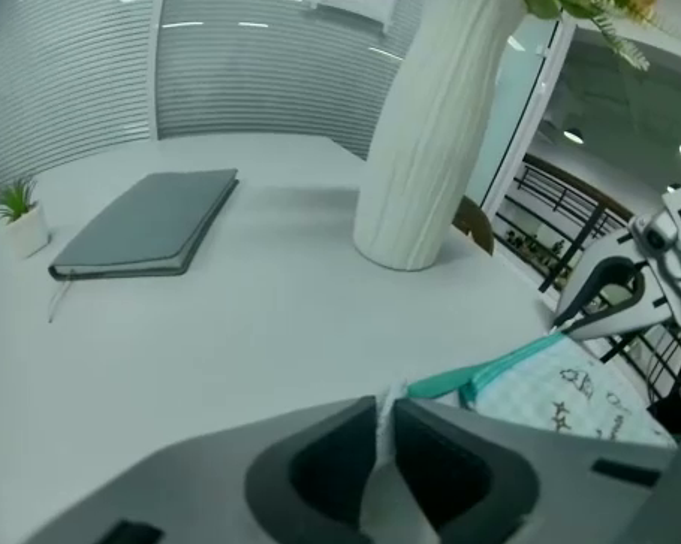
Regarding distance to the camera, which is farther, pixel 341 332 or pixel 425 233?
pixel 425 233

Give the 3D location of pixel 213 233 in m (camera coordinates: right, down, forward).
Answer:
(-0.124, -0.037, 0.213)

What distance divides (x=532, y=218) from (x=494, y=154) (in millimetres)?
671

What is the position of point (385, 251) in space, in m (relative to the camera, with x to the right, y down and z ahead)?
(0.038, -0.018, 0.190)

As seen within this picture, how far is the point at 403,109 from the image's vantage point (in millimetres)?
132

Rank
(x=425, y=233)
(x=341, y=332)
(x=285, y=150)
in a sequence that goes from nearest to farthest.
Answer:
(x=341, y=332) → (x=425, y=233) → (x=285, y=150)

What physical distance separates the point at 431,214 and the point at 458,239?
0.14 metres

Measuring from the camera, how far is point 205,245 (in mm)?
199

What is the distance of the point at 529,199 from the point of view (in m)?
1.59

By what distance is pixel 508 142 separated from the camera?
4.064 feet

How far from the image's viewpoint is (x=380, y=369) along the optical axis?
0.12 metres

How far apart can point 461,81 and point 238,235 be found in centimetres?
21.8

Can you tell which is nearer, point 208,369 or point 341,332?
point 208,369

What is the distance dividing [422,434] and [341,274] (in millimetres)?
135

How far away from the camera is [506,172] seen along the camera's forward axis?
1.33 meters

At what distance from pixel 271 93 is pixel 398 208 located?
0.91m

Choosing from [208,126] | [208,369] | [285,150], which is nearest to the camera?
[208,369]

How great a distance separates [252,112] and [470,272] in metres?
0.96

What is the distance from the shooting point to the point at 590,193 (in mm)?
905

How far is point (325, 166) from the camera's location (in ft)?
1.44

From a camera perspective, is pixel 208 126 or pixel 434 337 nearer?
pixel 434 337

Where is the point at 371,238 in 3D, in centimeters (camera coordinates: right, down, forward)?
(2.6, -2.9, 19.2)

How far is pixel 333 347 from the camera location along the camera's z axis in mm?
134
